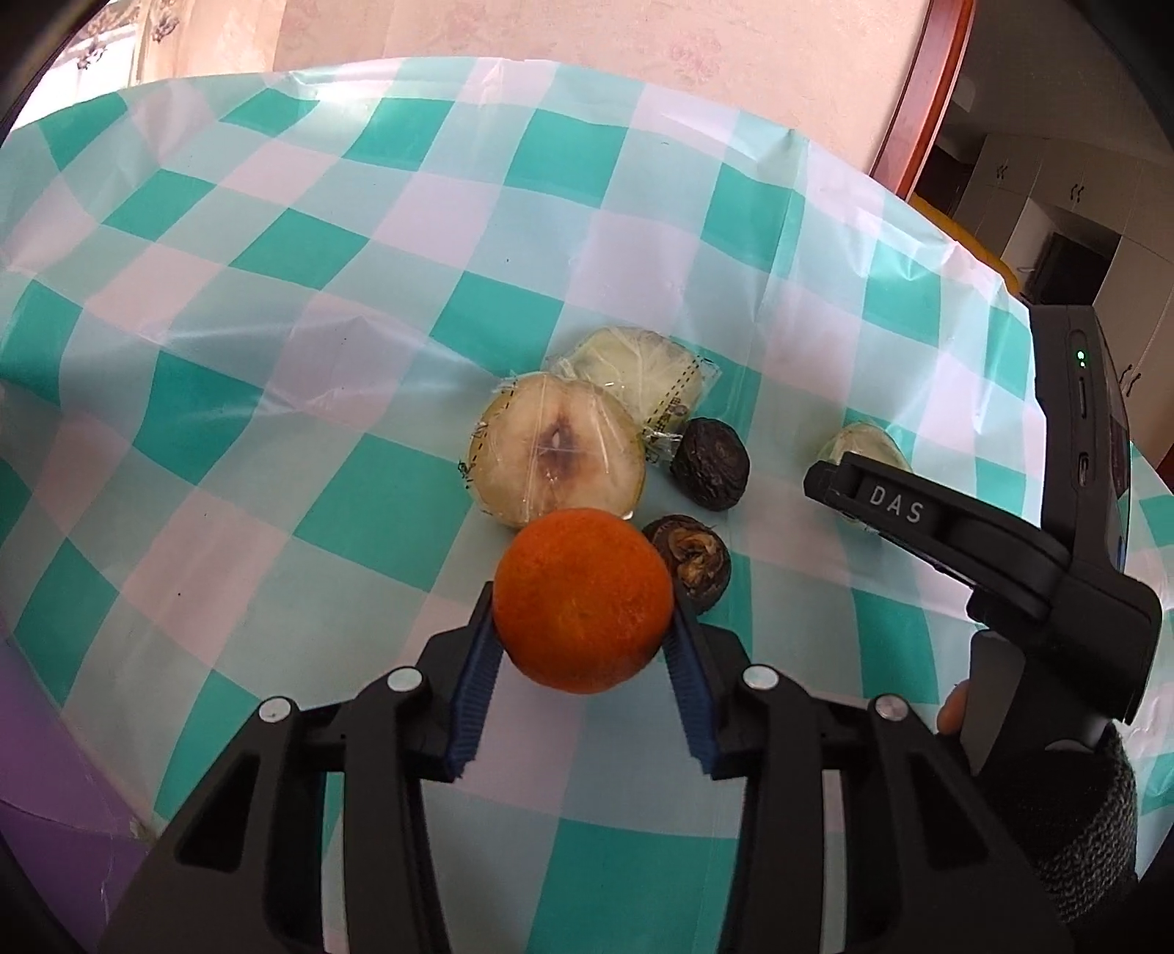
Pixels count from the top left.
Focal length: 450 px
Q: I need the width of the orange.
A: I'd say 3.9 cm.
